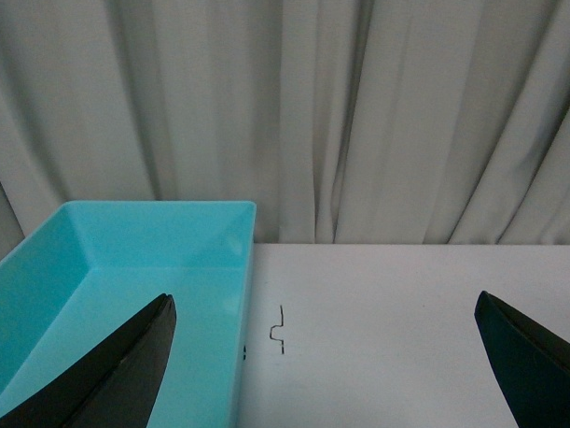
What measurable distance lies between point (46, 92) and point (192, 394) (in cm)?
38.1

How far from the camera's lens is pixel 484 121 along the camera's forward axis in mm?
468

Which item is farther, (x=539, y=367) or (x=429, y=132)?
(x=429, y=132)

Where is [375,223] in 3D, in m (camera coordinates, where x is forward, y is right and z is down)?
(0.541, 0.132, 0.014)

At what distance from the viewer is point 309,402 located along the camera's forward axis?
35.1 centimetres

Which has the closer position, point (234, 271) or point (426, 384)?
point (426, 384)

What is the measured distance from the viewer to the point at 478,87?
44.5cm

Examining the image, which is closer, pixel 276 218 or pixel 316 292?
pixel 316 292

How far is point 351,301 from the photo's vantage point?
0.466 m

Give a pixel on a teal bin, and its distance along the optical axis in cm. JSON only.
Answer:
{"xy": [100, 287], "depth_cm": 47.5}

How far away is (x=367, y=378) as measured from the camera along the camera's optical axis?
373 millimetres

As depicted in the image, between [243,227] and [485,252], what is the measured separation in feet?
1.195

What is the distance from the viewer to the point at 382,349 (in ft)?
1.323

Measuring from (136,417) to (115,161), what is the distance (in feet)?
1.472

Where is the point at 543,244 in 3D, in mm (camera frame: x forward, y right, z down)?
(570, 401, 47)

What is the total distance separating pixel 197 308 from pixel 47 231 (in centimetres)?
19.3

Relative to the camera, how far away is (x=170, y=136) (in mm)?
467

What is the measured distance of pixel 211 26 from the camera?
1.310ft
